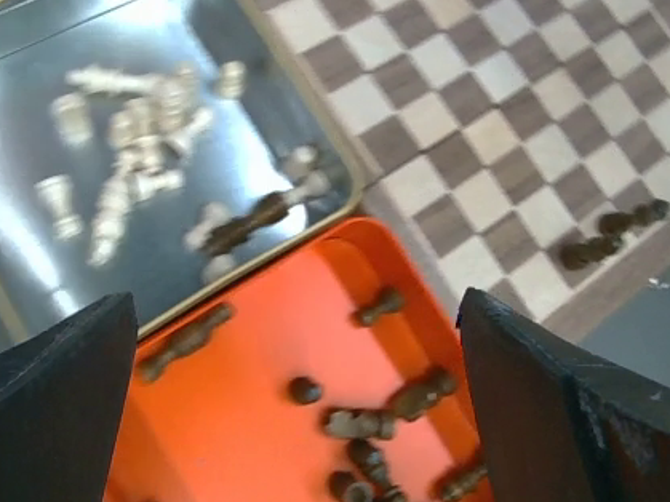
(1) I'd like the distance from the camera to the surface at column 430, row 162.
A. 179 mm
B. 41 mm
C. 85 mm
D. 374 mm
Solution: D. 374 mm
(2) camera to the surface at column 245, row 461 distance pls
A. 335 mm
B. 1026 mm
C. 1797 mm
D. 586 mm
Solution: A. 335 mm
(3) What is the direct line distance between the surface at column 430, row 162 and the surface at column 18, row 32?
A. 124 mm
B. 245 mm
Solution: B. 245 mm
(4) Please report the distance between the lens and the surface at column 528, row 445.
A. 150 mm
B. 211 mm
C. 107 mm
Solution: C. 107 mm
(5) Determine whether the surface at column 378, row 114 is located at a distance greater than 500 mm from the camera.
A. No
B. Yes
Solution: A. No
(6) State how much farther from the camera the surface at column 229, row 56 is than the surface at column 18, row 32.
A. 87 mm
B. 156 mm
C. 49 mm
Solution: C. 49 mm
